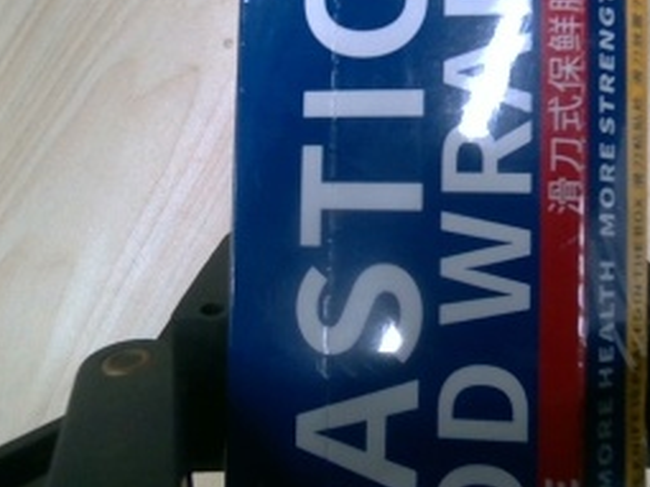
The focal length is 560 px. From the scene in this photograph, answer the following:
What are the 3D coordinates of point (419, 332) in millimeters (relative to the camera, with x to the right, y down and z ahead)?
(12, 11, 67)

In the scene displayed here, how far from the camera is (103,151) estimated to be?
0.197 meters

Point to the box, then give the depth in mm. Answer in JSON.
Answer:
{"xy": [434, 197], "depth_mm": 66}

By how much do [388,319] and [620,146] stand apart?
0.035 metres

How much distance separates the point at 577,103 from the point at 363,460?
0.164 ft

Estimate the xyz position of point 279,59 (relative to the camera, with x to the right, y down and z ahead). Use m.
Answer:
(-0.006, -0.023, 0.069)

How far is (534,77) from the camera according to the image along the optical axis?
0.211 feet

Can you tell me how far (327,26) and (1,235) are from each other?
174 mm

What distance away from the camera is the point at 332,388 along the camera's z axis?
0.225 ft

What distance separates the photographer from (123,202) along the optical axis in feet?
0.655

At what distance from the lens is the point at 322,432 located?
2.71 inches

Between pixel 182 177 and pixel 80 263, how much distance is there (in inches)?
1.86

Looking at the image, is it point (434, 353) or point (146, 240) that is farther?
point (146, 240)

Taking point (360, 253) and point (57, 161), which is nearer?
point (360, 253)

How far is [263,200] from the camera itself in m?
0.070

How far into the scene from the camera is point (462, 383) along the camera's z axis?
6.6 cm

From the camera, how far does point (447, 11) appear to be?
0.066 m

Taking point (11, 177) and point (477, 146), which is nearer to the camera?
point (477, 146)
